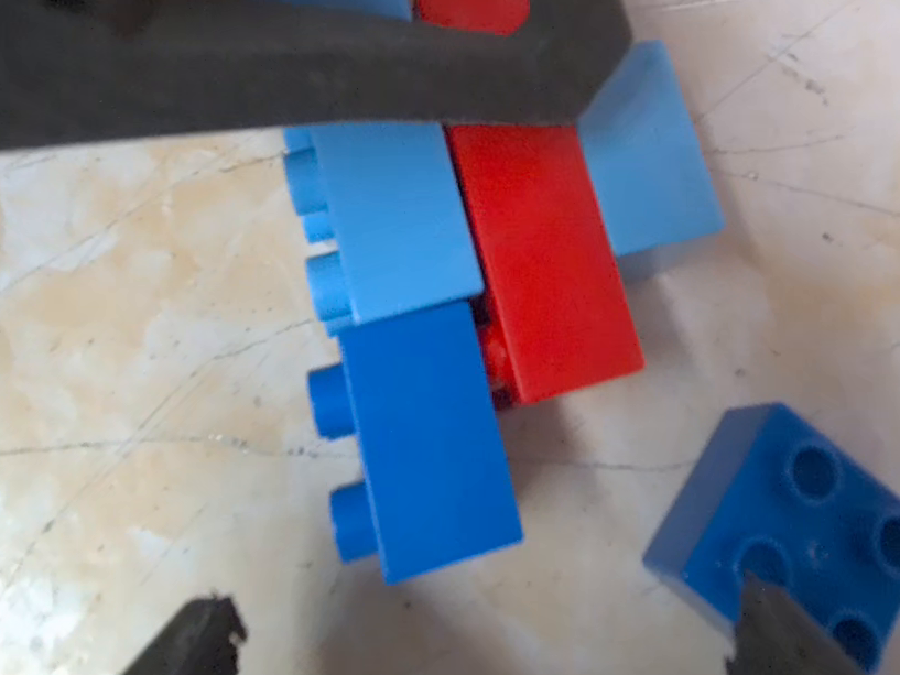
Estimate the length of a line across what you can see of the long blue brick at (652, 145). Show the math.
Physical size ≈ 1.9 cm
Endpoints: (587, 167), (695, 132)
Size in pixels = √((695 - 587)² + (167 - 132)²) = 114 px
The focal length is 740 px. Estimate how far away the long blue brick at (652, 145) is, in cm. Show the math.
Distance from the camera = focal length · physical size / size in pixels = 740 · 1.9 / 114 = 12.3 cm
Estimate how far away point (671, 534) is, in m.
0.12
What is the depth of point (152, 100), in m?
0.07
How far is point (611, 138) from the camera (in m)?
0.12
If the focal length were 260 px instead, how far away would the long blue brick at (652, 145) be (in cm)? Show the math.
Distance from the camera = focal length · physical size / size in pixels = 260 · 1.9 / 114 = 4.3 cm
